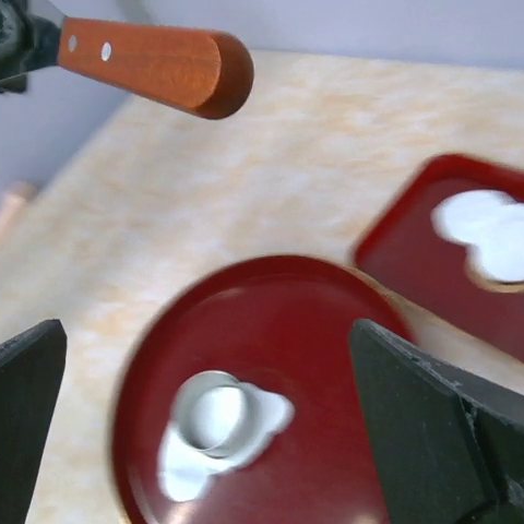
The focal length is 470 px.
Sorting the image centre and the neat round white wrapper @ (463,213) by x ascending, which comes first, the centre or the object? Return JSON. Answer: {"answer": "the centre"}
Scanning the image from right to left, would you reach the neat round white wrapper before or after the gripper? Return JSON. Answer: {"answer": "before"}
